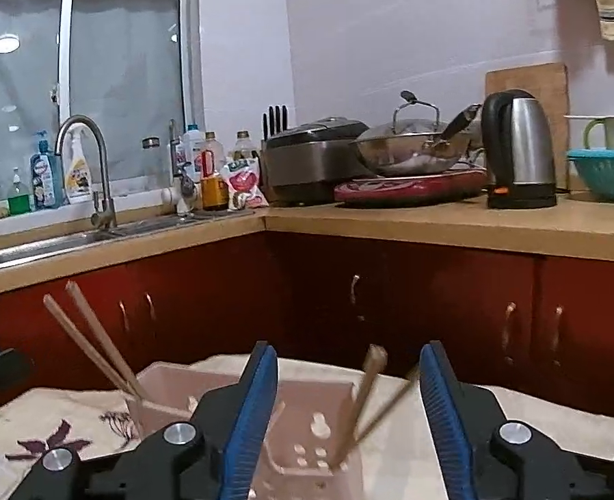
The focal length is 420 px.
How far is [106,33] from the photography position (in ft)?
4.771

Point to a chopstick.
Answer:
(358, 403)

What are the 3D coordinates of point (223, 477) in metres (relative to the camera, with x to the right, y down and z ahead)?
(-0.017, 0.043, 0.072)

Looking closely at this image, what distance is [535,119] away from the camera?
682 millimetres

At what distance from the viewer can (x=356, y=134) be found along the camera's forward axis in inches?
47.21

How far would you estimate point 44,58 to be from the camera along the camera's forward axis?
1302 millimetres

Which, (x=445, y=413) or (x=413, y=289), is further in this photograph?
(x=413, y=289)

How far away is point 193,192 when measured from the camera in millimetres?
1422

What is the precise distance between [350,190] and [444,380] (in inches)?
36.54

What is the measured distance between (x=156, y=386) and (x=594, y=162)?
2.728 feet

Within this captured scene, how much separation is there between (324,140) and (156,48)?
1003 millimetres

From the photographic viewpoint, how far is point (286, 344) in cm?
116.1

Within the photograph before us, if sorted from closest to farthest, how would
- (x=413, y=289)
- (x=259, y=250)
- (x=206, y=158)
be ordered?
(x=413, y=289) < (x=259, y=250) < (x=206, y=158)

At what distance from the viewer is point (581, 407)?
1.714ft

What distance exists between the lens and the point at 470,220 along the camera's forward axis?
0.658 metres

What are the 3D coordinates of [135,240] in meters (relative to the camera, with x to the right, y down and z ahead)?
(-0.387, -0.020, 0.893)

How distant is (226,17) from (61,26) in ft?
2.290

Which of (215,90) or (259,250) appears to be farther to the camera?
(215,90)
